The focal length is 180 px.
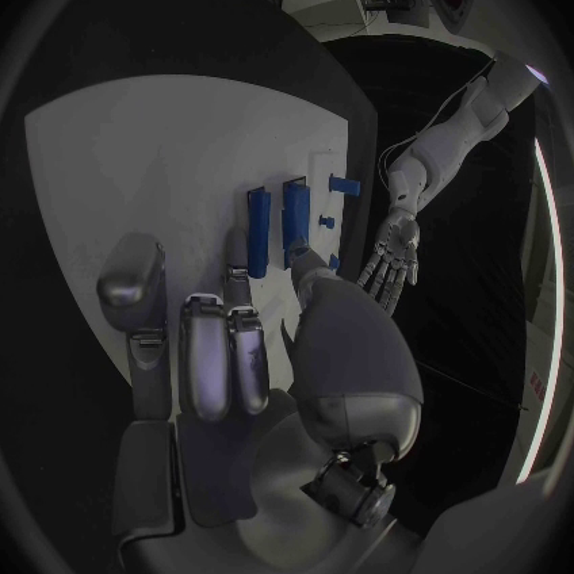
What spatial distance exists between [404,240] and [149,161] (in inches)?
16.21

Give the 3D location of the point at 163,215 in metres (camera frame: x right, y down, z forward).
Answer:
(-0.068, -0.032, 0.083)

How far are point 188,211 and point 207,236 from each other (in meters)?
0.02

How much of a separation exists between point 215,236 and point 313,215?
14.0 centimetres

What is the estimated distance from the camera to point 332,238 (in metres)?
0.32

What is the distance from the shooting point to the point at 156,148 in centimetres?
6.9

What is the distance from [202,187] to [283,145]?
0.297 ft

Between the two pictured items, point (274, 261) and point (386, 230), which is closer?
point (274, 261)

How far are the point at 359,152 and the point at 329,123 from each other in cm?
21.2

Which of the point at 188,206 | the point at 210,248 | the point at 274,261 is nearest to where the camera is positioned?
the point at 188,206

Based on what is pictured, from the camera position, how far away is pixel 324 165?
0.22m

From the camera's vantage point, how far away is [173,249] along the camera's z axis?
94 millimetres

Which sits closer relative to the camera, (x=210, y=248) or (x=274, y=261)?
(x=210, y=248)

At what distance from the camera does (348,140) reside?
0.30 metres

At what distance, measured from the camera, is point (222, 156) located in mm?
104

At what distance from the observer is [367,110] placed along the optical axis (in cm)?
38.4

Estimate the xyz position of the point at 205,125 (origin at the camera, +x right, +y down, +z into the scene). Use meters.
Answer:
(-0.048, -0.080, 0.087)

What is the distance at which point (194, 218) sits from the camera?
0.10 meters

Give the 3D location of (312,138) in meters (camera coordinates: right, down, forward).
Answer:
(0.032, -0.138, 0.186)

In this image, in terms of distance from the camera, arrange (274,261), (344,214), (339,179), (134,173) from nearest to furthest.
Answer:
(134,173)
(274,261)
(339,179)
(344,214)

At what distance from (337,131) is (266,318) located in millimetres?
250

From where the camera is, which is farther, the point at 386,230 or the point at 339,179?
the point at 386,230

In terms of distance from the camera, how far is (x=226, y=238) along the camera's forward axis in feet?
0.42
